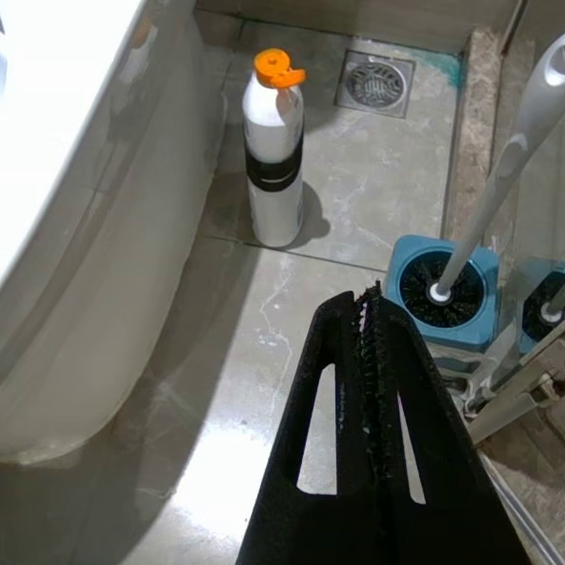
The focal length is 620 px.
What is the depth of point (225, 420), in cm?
68.6
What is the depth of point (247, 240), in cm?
75.7
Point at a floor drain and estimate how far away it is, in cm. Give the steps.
Pixel: (375, 85)
Edge pixels: (341, 76), (409, 90)
Size in pixels = √((409 − 341)² + (90 − 76)²) = 69 px
Actual size ≈ 9.7 cm
Distance = focal length × actual size / size in pixels = 620 × 9.7 / 69 = 87.2 cm
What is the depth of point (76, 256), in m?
0.402
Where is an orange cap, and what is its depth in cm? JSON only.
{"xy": [272, 67], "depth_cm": 51.1}
